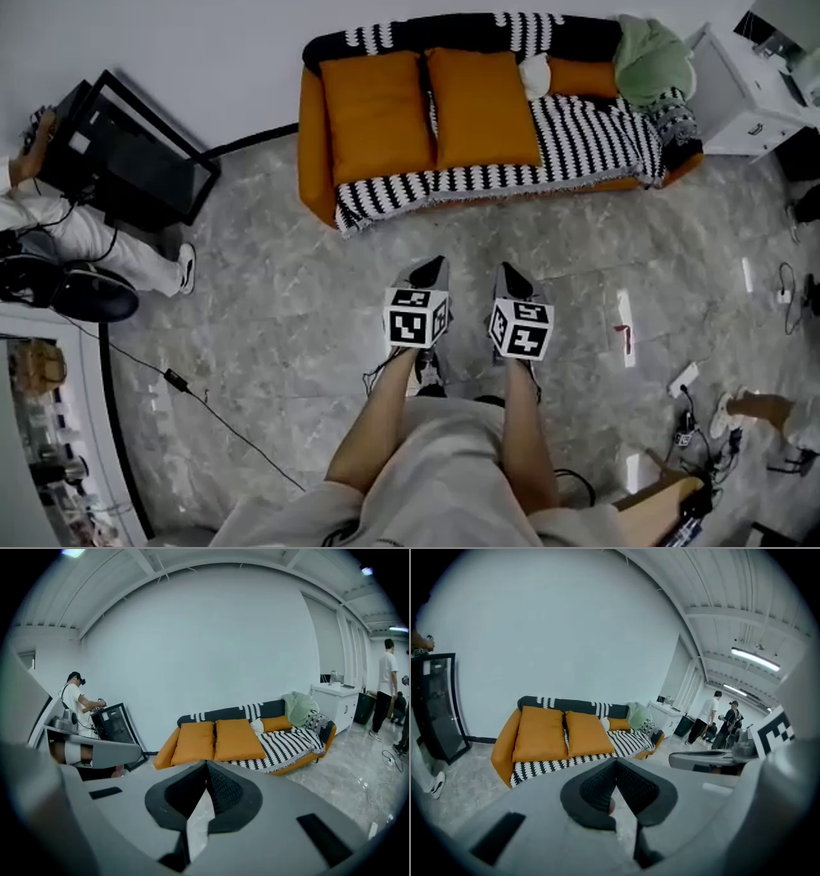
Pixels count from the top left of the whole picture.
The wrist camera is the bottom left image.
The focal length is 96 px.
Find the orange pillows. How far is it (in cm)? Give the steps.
Pixel: (236, 738)
Edge pixels: (215, 741), (258, 738)
Size in the image = sqrt((258 - 215)**2 + (741 - 738)**2) = 43 px
True size ~ 37.2 cm
Depth = focal length * true size / size in the image = 96 * 37.2 / 43 = 83.1 cm
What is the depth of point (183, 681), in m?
1.113
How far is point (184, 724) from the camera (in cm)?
116.0
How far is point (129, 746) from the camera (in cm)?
12.3
